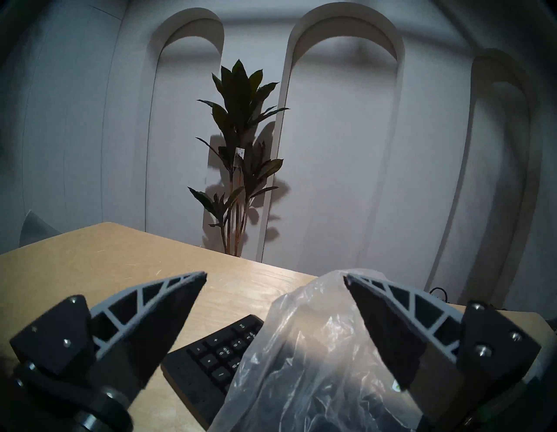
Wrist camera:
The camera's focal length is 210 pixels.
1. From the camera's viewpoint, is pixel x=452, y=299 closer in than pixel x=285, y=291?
no
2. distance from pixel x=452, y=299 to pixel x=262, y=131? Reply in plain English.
The straight-line distance between pixel x=452, y=299 and pixel x=262, y=131 is 2.05 m.
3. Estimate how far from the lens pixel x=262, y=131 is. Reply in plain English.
The distance between the camera and pixel x=262, y=131 comes out to 1.47 m.
